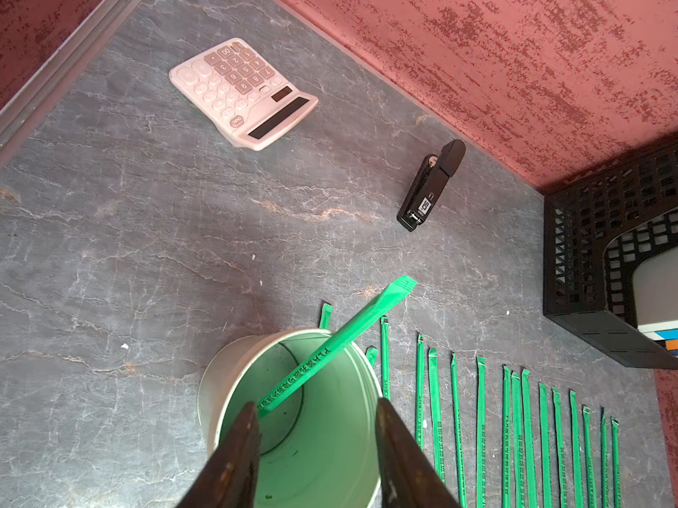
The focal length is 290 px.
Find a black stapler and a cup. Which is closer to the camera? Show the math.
Black stapler: pixel (431, 187), depth ≈ 41.7 cm
Cup: pixel (326, 453), depth ≈ 22.1 cm
Comparison: 22.1 < 41.7
Closer to the camera: cup
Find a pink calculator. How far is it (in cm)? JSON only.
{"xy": [241, 92], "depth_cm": 35.2}
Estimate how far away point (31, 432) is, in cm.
22.5
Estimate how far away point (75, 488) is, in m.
0.23
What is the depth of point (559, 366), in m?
0.50
